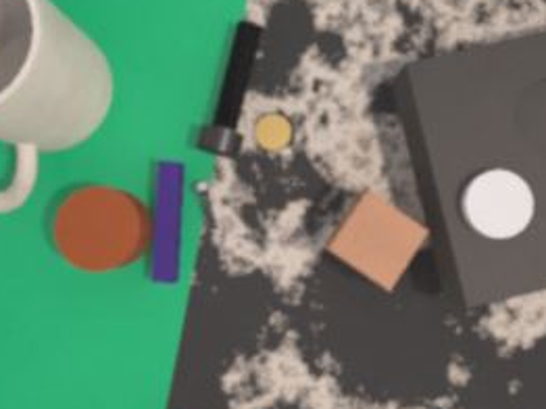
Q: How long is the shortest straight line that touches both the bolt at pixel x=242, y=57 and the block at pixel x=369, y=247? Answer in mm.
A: 67
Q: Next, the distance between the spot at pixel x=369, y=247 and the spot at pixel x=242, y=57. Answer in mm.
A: 126
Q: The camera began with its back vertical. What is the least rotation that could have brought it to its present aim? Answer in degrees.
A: 87
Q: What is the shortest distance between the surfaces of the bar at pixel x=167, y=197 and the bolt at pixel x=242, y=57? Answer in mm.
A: 12
